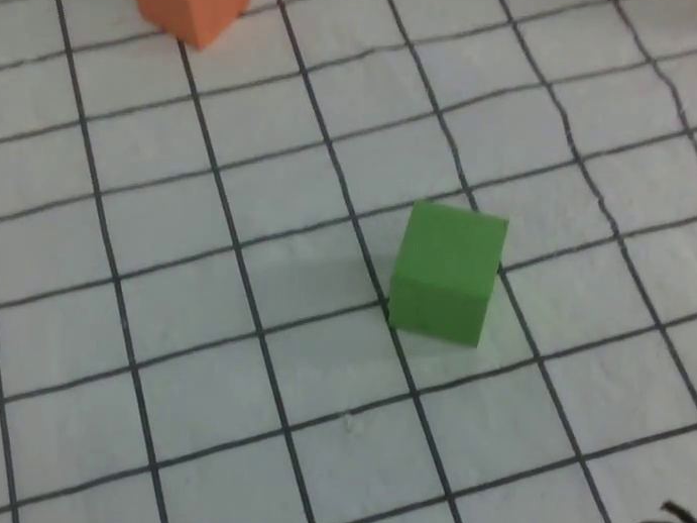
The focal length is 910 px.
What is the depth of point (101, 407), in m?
0.33
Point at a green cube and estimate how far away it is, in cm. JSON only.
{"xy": [450, 250], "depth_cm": 31.3}
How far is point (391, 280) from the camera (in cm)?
31.6
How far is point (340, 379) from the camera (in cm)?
33.1
